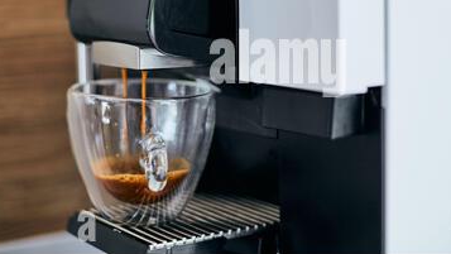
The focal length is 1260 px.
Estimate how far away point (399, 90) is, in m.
0.753
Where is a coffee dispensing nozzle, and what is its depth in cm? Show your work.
Pixel: (135, 57)
Edges: (92, 52), (196, 65)
Apparent span = sqrt((196 - 92)**2 + (65 - 52)**2) = 105 px
Physical span ~ 6.4 cm
Distance = focal length * physical span / apparent span = 1260 * 6.4 / 105 = 76.8 cm
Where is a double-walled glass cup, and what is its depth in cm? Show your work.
Pixel: (140, 144)
Edges: (121, 221), (157, 80)
Apparent span = sqrt((157 - 121)**2 + (221 - 80)**2) = 146 px
Physical span ~ 9.4 cm
Distance = focal length * physical span / apparent span = 1260 * 9.4 / 146 = 81.1 cm
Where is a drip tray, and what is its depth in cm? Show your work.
Pixel: (188, 230)
Edges: (75, 235), (277, 223)
Apparent span = sqrt((277 - 75)**2 + (235 - 223)**2) = 202 px
Physical span ~ 13.0 cm
Distance = focal length * physical span / apparent span = 1260 * 13.0 / 202 = 81.1 cm
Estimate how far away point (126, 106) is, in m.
0.802
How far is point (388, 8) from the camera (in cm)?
74.7
